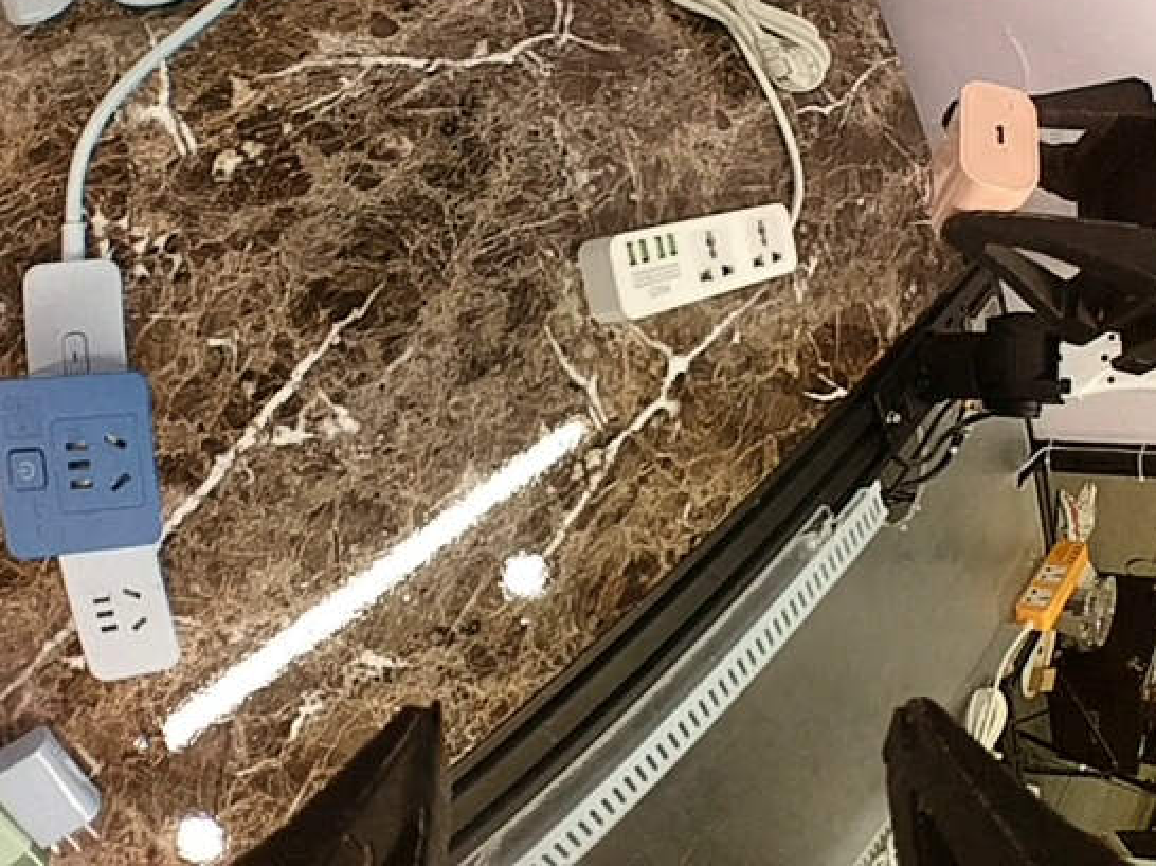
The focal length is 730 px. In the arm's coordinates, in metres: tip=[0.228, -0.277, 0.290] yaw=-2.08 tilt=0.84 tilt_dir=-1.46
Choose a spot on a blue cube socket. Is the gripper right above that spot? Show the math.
Blue cube socket: pixel (77, 483)
Spot straight below the gripper: (272, 497)
Error right in the image ≈ -0.087 m
Error up in the image ≈ 0.020 m
Image right, in the arm's axes = (cos(yaw), sin(yaw)) = (cos(-2.08), sin(-2.08)) = (-0.487, -0.873)
Image up, in the arm's axes = (-sin(yaw), cos(yaw)) = (0.873, -0.487)
Move = error right * image right + error up * image up = -0.087 * (-0.487, -0.873) + 0.020 * (0.873, -0.487) = (0.060, 0.066) m
Goal = tip + move = (0.228, -0.277) + (0.060, 0.066) = (0.288, -0.211) m
Length of the move = sqrt(0.060^2 + 0.066^2) = 0.089 m
Lined up (within 0.02 m)? 0.089 >= 0.02, so no
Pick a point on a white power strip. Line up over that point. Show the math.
White power strip: pixel (646, 272)
Spot straight below the gripper: (272, 497)
Error right in the image ≈ 0.200 m
Error up in the image ≈ 0.114 m
Image right, in the arm's axes = (cos(yaw), sin(yaw)) = (cos(-2.08), sin(-2.08)) = (-0.487, -0.873)
Image up, in the arm's axes = (-sin(yaw), cos(yaw)) = (0.873, -0.487)
Move = error right * image right + error up * image up = 0.200 * (-0.487, -0.873) + 0.114 * (0.873, -0.487) = (0.002, -0.230) m
Goal = tip + move = (0.228, -0.277) + (0.002, -0.230) = (0.230, -0.507) m
Length of the move = sqrt(0.002^2 + (-0.230)^2) = 0.230 m
Lined up before moving (within 0.02 m)? 0.230 >= 0.02, so no
